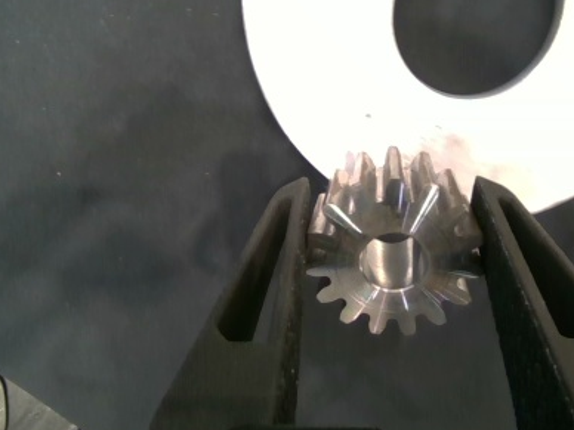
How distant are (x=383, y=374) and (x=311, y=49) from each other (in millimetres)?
139

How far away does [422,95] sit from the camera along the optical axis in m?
0.148

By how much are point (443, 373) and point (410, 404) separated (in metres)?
0.023

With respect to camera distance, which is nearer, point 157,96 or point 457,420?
point 157,96

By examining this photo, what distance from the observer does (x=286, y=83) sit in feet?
0.502

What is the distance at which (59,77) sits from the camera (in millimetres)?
172

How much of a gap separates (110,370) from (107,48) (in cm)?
14.2

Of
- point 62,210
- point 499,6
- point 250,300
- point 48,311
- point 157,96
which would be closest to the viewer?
point 250,300

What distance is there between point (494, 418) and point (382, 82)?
162mm

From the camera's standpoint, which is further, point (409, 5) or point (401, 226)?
point (409, 5)

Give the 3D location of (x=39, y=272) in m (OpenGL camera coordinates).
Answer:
(-0.100, -0.024, -0.209)

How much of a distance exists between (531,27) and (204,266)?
14.4cm

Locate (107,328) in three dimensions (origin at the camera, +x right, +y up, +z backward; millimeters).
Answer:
(-76, -49, -217)

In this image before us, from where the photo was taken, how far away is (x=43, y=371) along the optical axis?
234 millimetres

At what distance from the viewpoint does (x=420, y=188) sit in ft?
0.341

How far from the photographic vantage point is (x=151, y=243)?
0.195 metres

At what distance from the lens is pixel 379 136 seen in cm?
15.5

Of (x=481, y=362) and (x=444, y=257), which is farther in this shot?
(x=481, y=362)

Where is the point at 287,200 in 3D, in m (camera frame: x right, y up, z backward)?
(0.001, 0.003, -0.112)

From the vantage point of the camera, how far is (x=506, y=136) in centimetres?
14.8

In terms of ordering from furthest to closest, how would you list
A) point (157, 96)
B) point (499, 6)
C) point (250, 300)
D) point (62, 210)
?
1. point (62, 210)
2. point (157, 96)
3. point (499, 6)
4. point (250, 300)

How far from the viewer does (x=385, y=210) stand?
0.339 feet

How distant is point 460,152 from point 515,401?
0.089m
